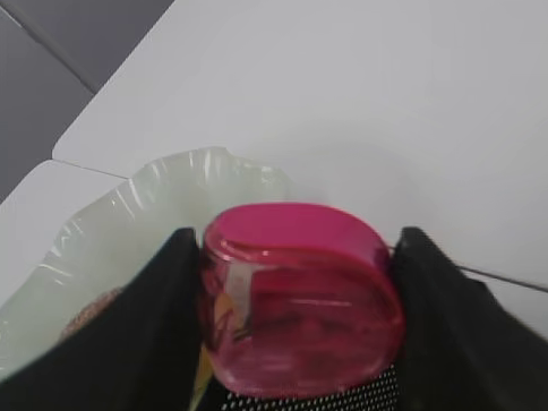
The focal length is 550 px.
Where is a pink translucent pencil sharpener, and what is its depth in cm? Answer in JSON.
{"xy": [301, 315], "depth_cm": 10.4}
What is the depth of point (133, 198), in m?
0.381
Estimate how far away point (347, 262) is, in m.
0.099
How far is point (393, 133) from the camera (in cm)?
35.8
